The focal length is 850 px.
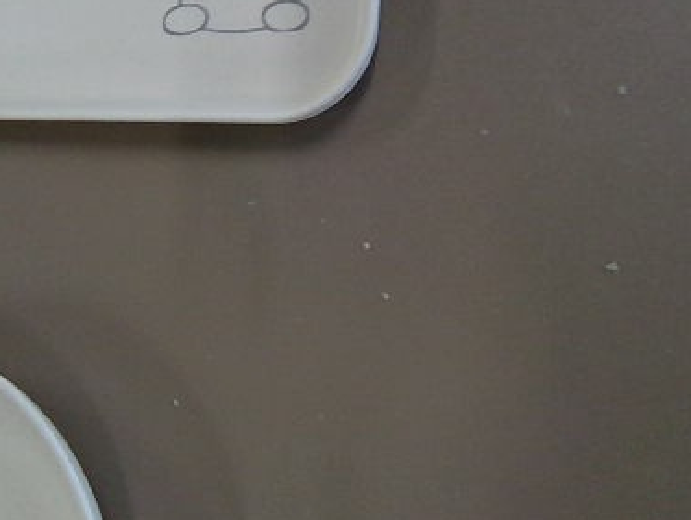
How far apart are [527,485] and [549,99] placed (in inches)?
4.83

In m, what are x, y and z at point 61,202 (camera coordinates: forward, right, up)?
(0.334, -0.111, 0.023)

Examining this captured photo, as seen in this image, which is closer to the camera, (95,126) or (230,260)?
(230,260)

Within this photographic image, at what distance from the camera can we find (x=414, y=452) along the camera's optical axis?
0.925 feet

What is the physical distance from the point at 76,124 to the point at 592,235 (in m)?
0.201

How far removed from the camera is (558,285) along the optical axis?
271 mm

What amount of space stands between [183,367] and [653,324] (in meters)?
0.161

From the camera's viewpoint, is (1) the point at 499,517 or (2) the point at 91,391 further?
(2) the point at 91,391

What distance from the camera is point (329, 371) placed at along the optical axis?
29.3 cm

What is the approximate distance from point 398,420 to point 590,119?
0.116m

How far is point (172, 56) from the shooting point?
0.321m

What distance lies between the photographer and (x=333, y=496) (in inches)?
11.39

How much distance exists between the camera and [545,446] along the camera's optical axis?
26.9cm

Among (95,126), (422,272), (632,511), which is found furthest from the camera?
(95,126)

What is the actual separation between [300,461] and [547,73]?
154mm

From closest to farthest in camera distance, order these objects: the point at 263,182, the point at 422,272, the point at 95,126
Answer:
the point at 422,272 → the point at 263,182 → the point at 95,126

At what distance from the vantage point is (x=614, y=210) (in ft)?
0.875

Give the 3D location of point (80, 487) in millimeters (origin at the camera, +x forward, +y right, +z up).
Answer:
(294, -89, -76)

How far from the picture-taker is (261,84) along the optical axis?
0.308 metres

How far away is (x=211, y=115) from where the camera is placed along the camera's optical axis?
301mm

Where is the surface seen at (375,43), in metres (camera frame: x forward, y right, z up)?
(0.296, 0.011, 0.076)
